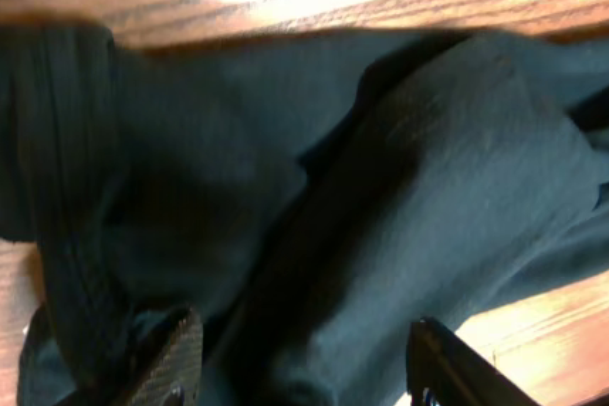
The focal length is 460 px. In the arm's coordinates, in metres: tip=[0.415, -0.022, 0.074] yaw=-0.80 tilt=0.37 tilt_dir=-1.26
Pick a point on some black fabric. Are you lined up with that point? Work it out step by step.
Black fabric: pixel (330, 185)
Spot straight below the gripper: (246, 182)
Offset right in the picture ≈ 0.026 m
Offset up in the picture ≈ -0.005 m
Picture right, in the arm's axes = (cos(yaw), sin(yaw)) = (cos(-0.80), sin(-0.80)) = (0.697, -0.717)
Picture up, in the arm's axes = (-sin(yaw), cos(yaw)) = (0.717, 0.697)
Move = offset right × picture right + offset up × picture up = 0.026 × (0.697, -0.717) + (-0.005) × (0.717, 0.697) = (0.015, -0.022) m
New position = tip + move = (0.415, -0.022) + (0.015, -0.022) = (0.430, -0.044) m
Distance to move = √(0.015² + (-0.022)²) = 0.027 m
Lined up (within 0.02 m)? 0.027 ≥ 0.02, so no
